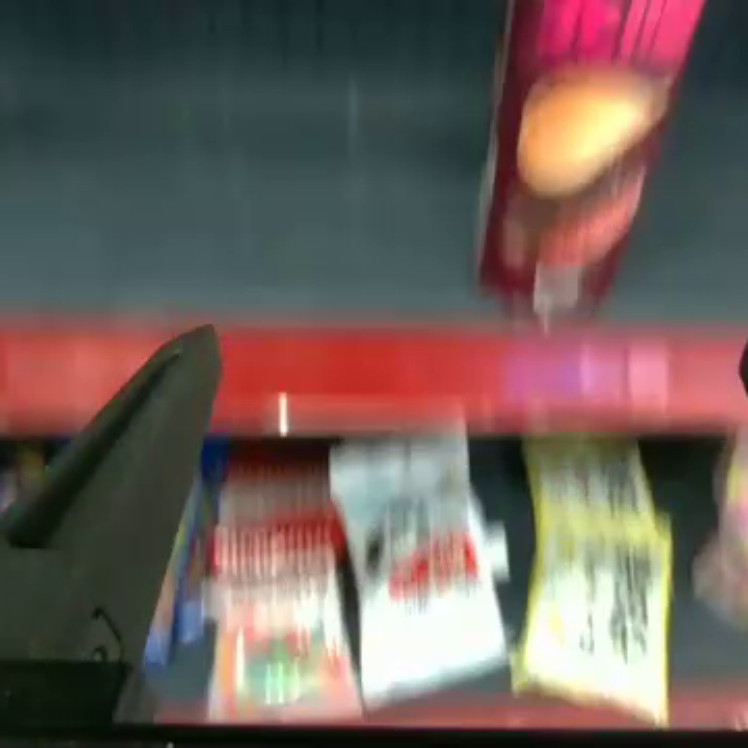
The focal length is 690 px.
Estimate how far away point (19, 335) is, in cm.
27.1
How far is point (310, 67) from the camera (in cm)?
50.3
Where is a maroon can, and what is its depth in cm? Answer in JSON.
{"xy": [591, 61], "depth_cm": 22.5}
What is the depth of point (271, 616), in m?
0.592
